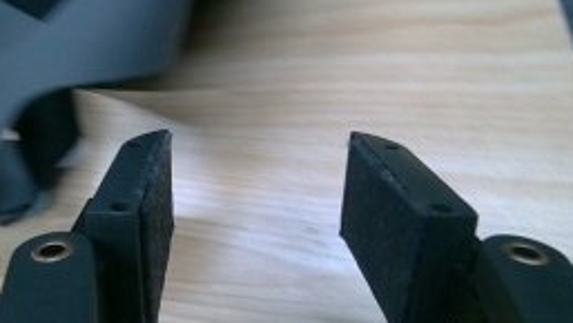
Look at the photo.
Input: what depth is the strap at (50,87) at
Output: About 11.7 cm
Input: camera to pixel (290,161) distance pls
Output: About 16.6 cm
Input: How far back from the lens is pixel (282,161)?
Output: About 16.6 cm
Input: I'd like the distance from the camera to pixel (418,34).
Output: About 19.6 cm
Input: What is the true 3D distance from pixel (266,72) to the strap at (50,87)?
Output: About 9.0 cm
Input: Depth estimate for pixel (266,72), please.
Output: About 18.8 cm
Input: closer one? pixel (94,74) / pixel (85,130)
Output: Pixel (94,74)
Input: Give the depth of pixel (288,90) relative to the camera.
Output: About 18.3 cm
